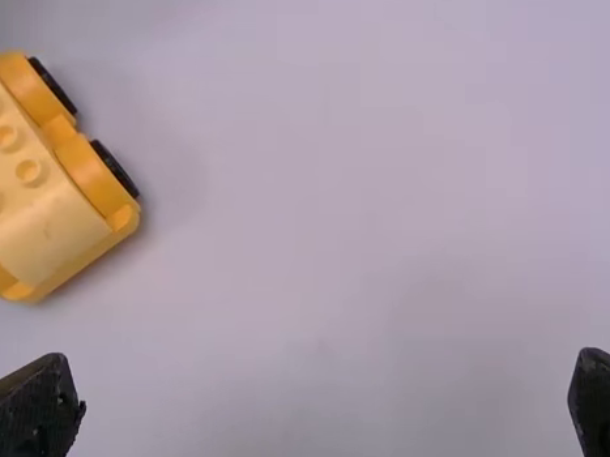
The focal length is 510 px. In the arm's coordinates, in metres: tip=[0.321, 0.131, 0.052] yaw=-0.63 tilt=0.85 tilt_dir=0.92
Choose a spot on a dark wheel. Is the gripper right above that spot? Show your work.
Dark wheel: pixel (35, 63)
Going straight down, the gripper lands at: (319, 394)
Offset right in the picture ~ -0.108 m
Offset up in the picture ~ 0.116 m
Picture right, in the arm's axes = (cos(yaw), sin(yaw)) = (cos(-0.63), sin(-0.63)) = (0.808, -0.589)
Picture up, in the arm's axes = (-sin(yaw), cos(yaw)) = (0.589, 0.808)
Move = offset right * picture right + offset up * picture up = -0.108 * (0.808, -0.589) + 0.116 * (0.589, 0.808) = (-0.019, 0.157) m
Goal = tip + move = (0.321, 0.131) + (-0.019, 0.157) = (0.302, 0.288) m
Length of the move = sqrt((-0.019)**2 + 0.157**2) = 0.158 m
Lined up (within 0.02 m)? 0.158 >= 0.02, so no
